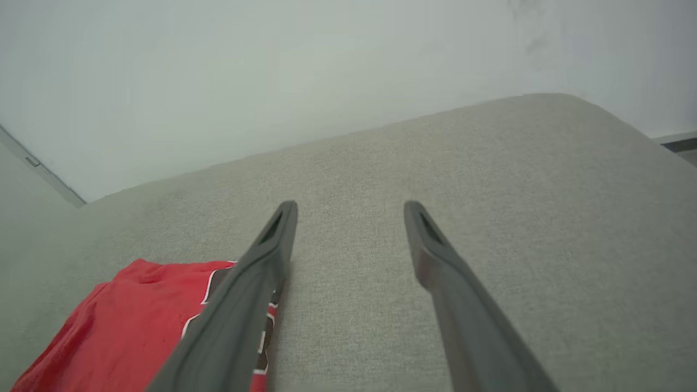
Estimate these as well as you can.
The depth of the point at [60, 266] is 40.0 centimeters.
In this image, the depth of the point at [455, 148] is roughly 35.2 centimeters.
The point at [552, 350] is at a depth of 16.9 centimeters.
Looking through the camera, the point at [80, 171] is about 81.5 centimeters away.
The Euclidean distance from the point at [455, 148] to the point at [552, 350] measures 24.6 centimeters.
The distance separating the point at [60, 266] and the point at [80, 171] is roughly 60.0 centimeters.
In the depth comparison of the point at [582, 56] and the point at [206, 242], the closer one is the point at [206, 242].
